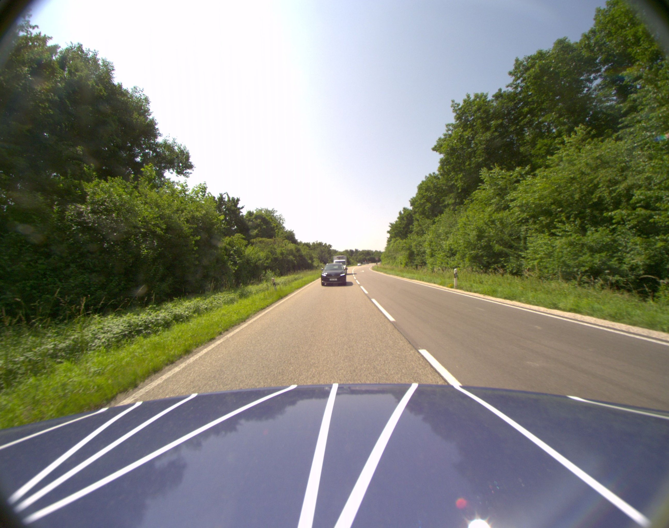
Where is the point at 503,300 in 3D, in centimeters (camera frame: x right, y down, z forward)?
(640, 129, 896)

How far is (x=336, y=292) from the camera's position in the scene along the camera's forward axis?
1400 centimetres

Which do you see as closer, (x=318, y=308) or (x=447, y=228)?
(x=318, y=308)

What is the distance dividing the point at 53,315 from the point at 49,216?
323 cm

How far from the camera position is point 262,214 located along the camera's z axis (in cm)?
4982

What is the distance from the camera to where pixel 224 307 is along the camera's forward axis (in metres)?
9.70

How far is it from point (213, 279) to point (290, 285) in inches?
211

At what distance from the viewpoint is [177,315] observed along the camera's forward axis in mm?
7133

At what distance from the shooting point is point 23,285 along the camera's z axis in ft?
19.8

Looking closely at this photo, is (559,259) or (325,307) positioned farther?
(559,259)

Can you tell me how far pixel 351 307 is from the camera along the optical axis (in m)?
9.16

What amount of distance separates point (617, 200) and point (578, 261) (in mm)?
3123

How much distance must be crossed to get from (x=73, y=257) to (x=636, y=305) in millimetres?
17474

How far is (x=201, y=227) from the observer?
13.2m

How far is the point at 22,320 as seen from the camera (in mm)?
5709

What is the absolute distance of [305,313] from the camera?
831 cm

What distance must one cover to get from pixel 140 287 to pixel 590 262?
55.6 ft

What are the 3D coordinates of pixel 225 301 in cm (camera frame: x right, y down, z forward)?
(-470, 150, 1003)

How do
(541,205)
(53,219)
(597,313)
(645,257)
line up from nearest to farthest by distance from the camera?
(597,313) → (53,219) → (645,257) → (541,205)

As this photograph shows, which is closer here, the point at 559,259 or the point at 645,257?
the point at 645,257

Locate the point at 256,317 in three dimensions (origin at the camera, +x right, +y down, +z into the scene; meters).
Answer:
(-2.64, 1.70, 7.88)

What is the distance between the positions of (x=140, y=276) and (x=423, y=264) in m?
30.4

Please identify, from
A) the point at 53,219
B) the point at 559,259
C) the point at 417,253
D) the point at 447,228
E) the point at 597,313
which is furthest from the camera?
the point at 417,253
